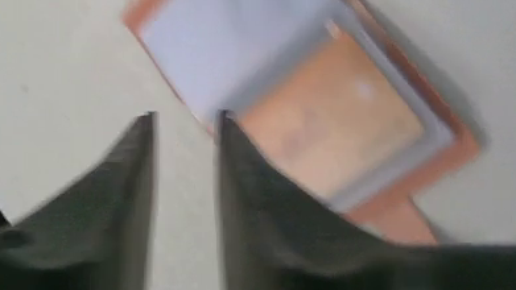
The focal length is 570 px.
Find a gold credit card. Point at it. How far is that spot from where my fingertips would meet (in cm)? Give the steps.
Where the fingertips would meet: pixel (184, 128), depth ≈ 14.9 cm
Gold credit card: pixel (331, 123), depth ≈ 25.5 cm
Ahead = object depth - fingertip depth = 25.5 - 14.9 = 10.6 cm
Right of the fingertips ≈ 6.5 cm
Down from the fingertips ≈ 1.0 cm
Distance = √(ahead² + right² + down²) = √(10.6² + 6.5² + 1.0²) = 12.5 cm
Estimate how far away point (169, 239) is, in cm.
32.8
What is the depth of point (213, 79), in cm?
28.6
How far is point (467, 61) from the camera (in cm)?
23.6
